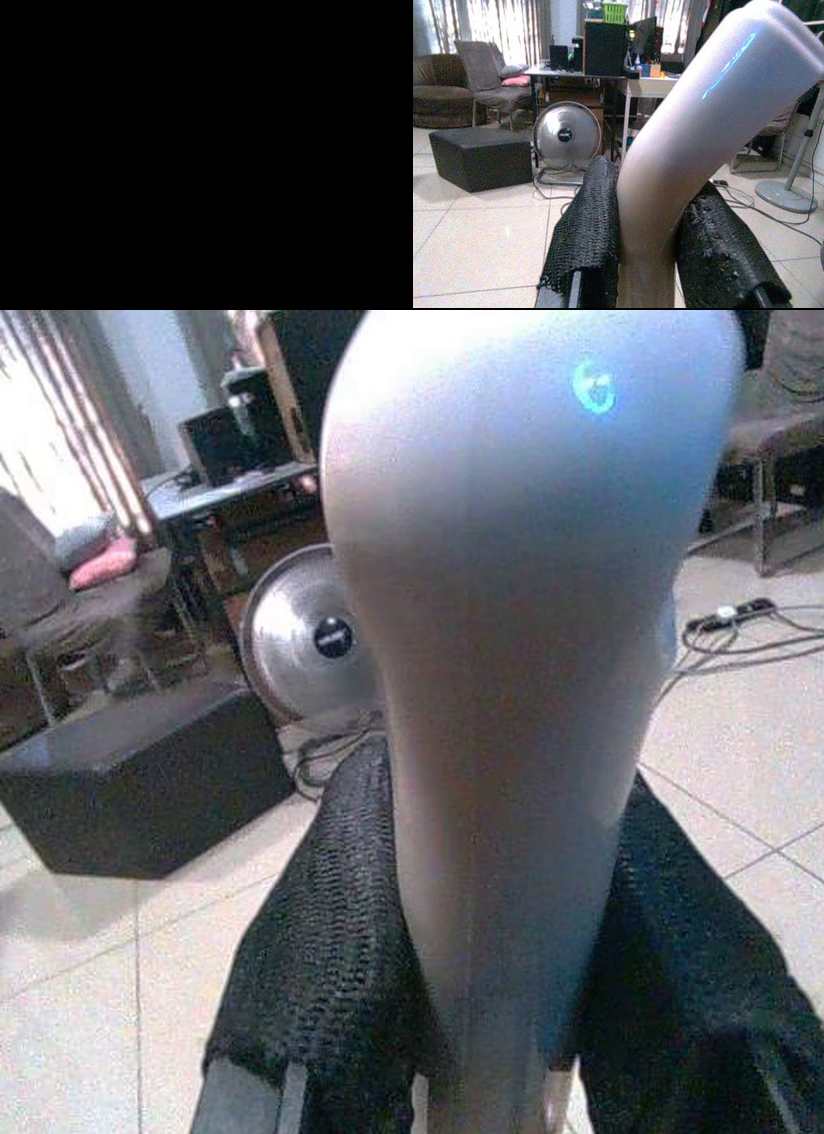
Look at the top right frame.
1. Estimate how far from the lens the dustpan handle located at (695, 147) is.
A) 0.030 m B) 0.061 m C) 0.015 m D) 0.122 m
B) 0.061 m
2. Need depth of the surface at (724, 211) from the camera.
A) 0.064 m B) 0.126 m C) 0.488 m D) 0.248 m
A) 0.064 m
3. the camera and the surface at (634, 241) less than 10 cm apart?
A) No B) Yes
B) Yes
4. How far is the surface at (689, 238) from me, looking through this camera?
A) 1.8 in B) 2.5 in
B) 2.5 in
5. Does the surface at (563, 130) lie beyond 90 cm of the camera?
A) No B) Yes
B) Yes
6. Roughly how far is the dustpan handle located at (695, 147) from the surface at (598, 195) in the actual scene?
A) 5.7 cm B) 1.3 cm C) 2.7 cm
C) 2.7 cm
